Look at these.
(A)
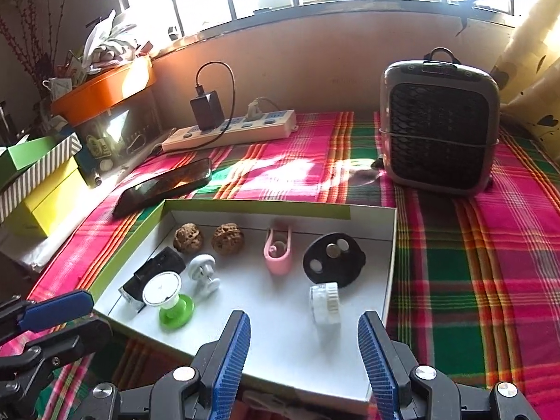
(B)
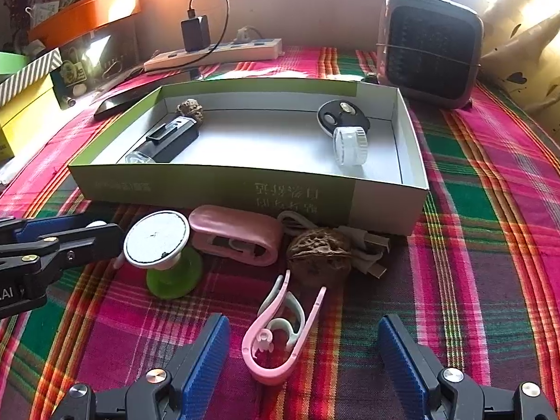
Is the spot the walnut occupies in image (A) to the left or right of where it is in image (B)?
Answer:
left
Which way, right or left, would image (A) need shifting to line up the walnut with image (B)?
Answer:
right
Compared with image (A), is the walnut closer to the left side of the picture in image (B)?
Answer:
no
